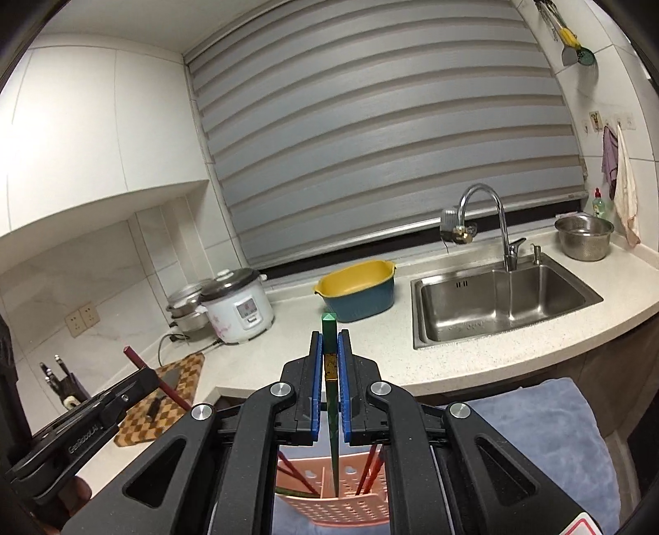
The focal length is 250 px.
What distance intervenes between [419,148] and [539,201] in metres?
0.56

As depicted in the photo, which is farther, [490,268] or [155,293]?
[155,293]

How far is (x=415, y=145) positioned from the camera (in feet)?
2.77

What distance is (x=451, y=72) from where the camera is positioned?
677mm

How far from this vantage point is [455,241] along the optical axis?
66.8 cm

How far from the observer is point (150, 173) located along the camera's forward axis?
735mm

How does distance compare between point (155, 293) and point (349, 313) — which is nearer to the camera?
point (349, 313)

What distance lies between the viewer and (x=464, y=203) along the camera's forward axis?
0.64m

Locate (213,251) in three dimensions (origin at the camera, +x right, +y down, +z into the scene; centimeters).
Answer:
(-60.4, -12.8, 120.8)

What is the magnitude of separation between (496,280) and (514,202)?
338mm

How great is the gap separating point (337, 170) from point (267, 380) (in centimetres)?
79.7

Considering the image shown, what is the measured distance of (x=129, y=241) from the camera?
954mm

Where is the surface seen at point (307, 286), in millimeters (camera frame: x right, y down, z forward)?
(-104, 43, 1130)

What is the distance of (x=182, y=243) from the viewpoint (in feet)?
3.62

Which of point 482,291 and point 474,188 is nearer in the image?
point 474,188

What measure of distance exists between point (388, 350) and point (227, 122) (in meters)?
1.17

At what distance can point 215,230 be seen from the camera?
1.16m
